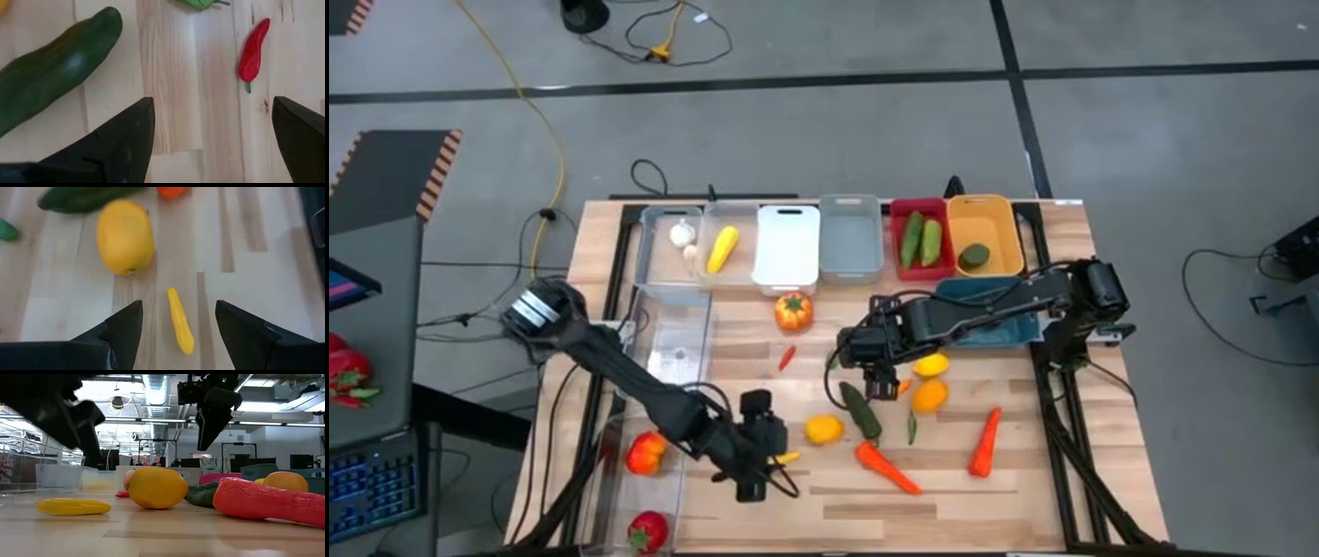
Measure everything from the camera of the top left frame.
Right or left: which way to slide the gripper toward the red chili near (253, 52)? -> right
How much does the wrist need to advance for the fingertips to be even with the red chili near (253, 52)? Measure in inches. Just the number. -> 4.2
